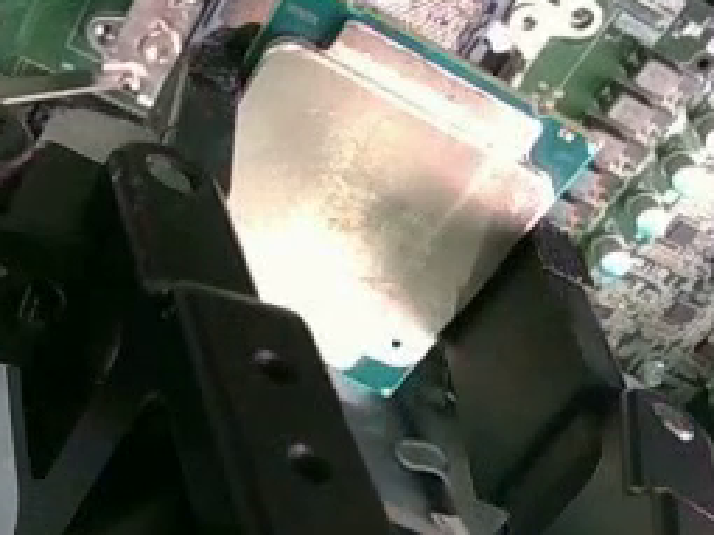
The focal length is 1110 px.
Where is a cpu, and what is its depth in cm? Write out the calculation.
Position in the image: (376, 183)
Edges: (235, 112), (491, 273)
Span in the image = √((491 − 235)² + (273 − 112)²) = 302 px
Actual span ≈ 4.2 cm
Depth = focal length × actual span / span in the image = 1110 × 4.2 / 302 = 15.4 cm
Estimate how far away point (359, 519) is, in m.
0.078
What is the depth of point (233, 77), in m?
0.142
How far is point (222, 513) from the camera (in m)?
0.076
